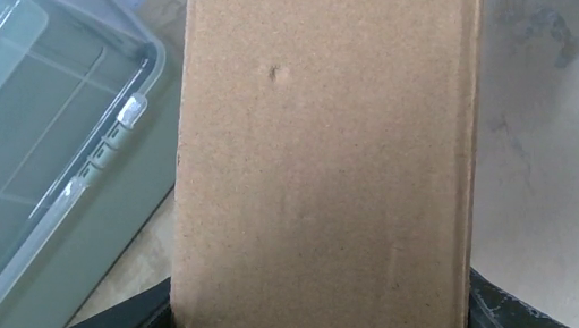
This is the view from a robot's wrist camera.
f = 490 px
**Question:** What's the depth of the spot at (297, 326) in this frame (inches)? A rough figure will do.
**Answer:** 4

**Question:** Which is at a greater distance from the camera, the spot at (525, 131) or the spot at (197, 228)?
**Answer:** spot at (525, 131)

**Question:** The spot at (426, 282): less than 5 inches from camera? Reply YES or NO.
**Answer:** YES

**Question:** In this picture, how far from the camera is the spot at (331, 18) (inches)? A rough figure will do.
**Answer:** 4

**Question:** distance from camera to the spot at (410, 51) (inches)? A rough figure will do.
**Answer:** 4

**Question:** what is distance of the spot at (118, 191) to the camera
[inches] A rough figure will do.
**Answer:** 18

